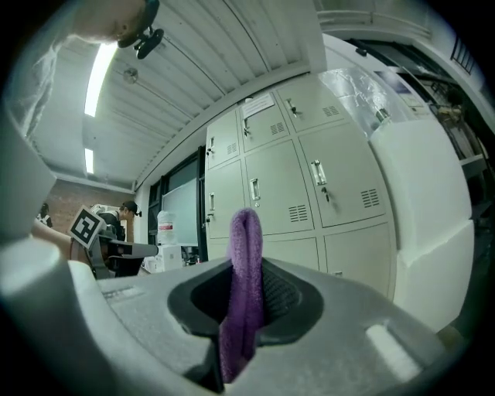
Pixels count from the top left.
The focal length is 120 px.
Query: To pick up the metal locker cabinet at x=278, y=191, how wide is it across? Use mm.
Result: Close to 252mm.
